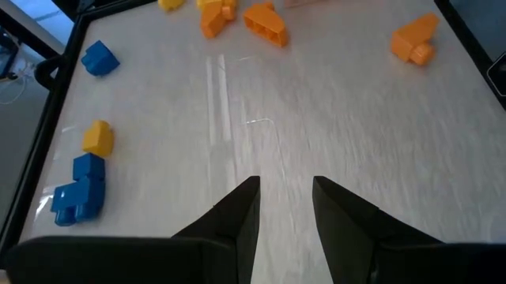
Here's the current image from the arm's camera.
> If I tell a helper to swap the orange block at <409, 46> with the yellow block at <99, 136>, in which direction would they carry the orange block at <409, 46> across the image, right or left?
left
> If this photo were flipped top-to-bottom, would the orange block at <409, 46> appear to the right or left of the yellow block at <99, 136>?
right
